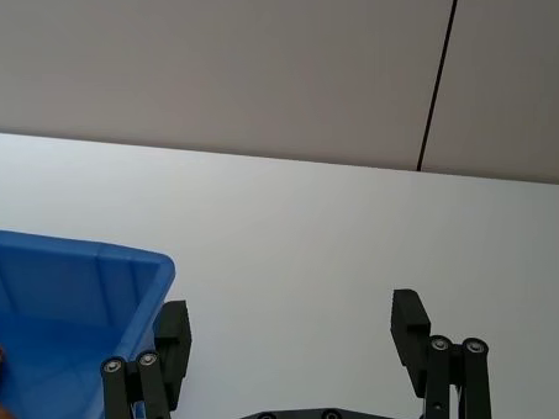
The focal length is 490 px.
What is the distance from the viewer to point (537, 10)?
45.1 cm

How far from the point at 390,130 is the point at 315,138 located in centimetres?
8.5

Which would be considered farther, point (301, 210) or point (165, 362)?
point (301, 210)

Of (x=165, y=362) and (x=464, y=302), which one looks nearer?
(x=165, y=362)

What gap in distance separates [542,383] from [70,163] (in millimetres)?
491

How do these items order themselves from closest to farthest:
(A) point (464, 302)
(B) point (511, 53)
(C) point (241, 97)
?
(A) point (464, 302) → (B) point (511, 53) → (C) point (241, 97)

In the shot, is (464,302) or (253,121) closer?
(464,302)

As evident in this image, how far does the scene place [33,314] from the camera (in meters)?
0.357

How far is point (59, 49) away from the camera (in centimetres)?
52.9

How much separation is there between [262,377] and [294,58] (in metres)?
0.325

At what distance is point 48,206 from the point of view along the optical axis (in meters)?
0.476

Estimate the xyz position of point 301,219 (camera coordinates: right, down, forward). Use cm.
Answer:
(2.2, 1.0, 47.6)

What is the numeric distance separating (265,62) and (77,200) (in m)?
0.241

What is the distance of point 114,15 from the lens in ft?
1.643

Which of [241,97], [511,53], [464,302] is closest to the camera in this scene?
[464,302]

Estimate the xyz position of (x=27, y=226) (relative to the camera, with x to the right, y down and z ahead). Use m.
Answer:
(-0.235, 0.015, 0.451)

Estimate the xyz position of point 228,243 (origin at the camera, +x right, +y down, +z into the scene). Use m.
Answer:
(-0.046, 0.031, 0.445)

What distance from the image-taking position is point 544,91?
0.495m

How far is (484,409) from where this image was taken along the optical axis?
137 mm

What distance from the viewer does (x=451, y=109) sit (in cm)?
51.9

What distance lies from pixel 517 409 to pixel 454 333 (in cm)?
6.6

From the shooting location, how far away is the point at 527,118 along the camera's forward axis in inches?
20.27

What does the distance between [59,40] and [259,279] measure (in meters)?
0.351
